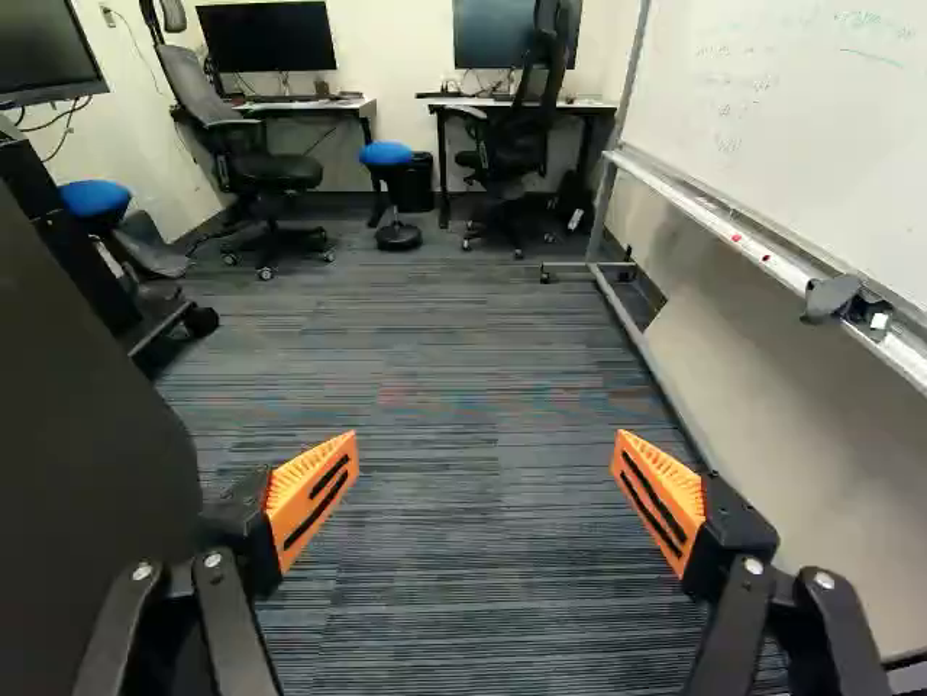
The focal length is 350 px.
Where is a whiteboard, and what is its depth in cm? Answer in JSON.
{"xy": [787, 105], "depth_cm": 74.7}
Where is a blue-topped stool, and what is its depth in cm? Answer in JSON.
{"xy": [387, 160], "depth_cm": 195.6}
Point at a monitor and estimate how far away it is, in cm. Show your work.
Location: (252, 36)
Endpoints: (205, 39), (331, 35)
Span in pixels = sqrt((331 - 205)**2 + (39 - 35)**2) = 126 px
True span ~ 80.8 cm
Distance from the camera = focal length * true span / span in pixels = 350 * 80.8 / 126 = 224.4 cm
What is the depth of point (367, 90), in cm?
253.8
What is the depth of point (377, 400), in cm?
131.6
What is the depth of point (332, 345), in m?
1.565
